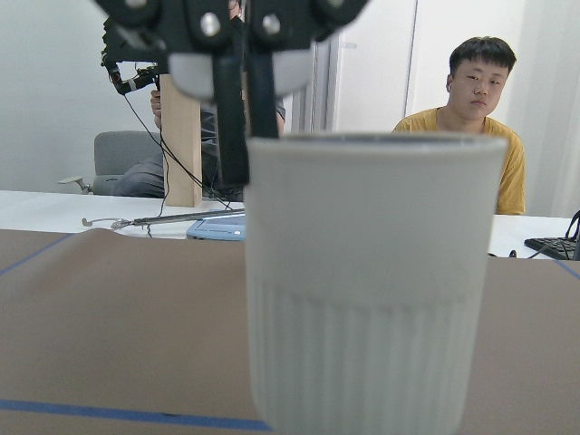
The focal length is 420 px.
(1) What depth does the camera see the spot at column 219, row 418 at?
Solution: about 31.6cm
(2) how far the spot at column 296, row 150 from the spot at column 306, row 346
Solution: about 7.2cm
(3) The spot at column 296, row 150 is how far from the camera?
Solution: about 12.2cm
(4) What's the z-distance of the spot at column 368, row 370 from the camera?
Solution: about 14.5cm
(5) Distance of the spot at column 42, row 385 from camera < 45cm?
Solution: yes
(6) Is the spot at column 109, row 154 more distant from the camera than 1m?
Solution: yes
